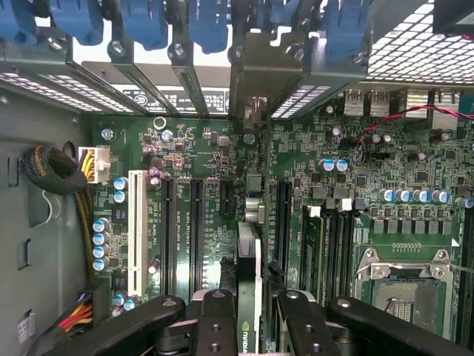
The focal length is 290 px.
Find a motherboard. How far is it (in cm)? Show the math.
Position in the image: (358, 215)
Endpoints: (94, 235), (465, 214)
Span in pixels = sqrt((465 - 94)^2 + (235 - 214)^2) = 372 px
Actual span ≈ 27.3 cm
Depth = focal length * actual span / span in pixels = 290 * 27.3 / 372 = 21.3 cm
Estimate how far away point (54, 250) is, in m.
0.17
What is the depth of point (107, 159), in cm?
20.2
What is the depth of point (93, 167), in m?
0.18
